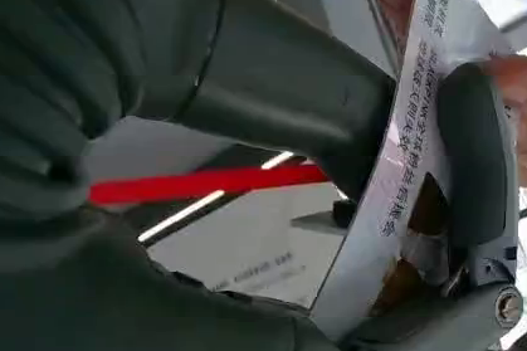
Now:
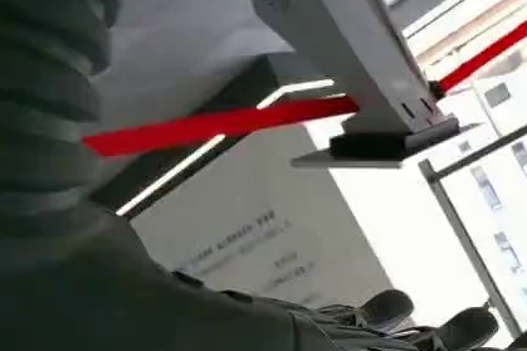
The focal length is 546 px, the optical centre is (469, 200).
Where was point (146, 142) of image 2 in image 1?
[141, 192]
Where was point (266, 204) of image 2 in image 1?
[285, 246]
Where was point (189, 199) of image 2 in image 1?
[217, 227]
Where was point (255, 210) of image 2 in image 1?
[274, 250]
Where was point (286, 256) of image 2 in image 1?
[299, 296]
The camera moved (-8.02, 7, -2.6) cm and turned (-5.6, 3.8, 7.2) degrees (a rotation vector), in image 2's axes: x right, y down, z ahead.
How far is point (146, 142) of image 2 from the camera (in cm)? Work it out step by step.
Same point in image 1: (141, 192)
Lens distortion: small
Corrected for the turn = (141, 192) rotated by (5.6, -3.8, -7.2) degrees = (87, 183)
Parallax in x = 87 - 146 = -59 px
Pixels from centre = 87 - 469 = -382 px
Depth = (focal length * move right - pixels from centre * move ahead) / parallax = (546 * (-8.02) - (-382) * (-2.6)) / (-59) = (-4378.92 - 993.2) / (-59) = -5372.12 / (-59) = 91.1 cm
